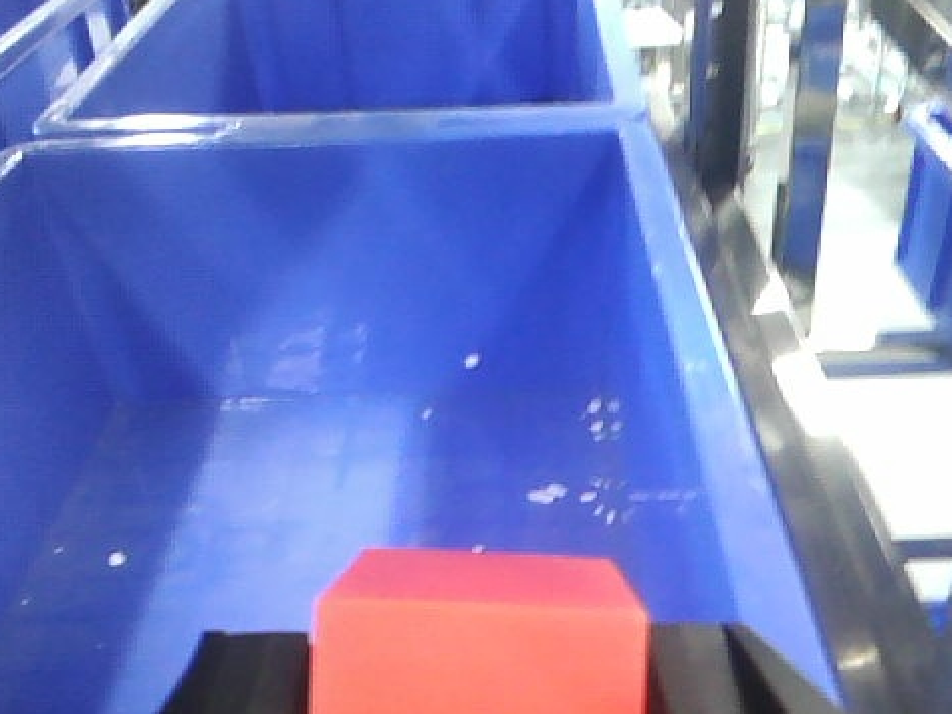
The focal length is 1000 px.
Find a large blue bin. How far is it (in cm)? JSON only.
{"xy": [317, 51], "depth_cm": 97.3}
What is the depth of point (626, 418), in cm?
56.0
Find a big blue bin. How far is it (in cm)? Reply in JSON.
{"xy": [156, 378], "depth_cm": 61.0}
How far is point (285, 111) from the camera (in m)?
0.997
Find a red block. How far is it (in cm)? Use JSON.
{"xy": [479, 680], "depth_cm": 10.1}
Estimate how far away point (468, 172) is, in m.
0.535
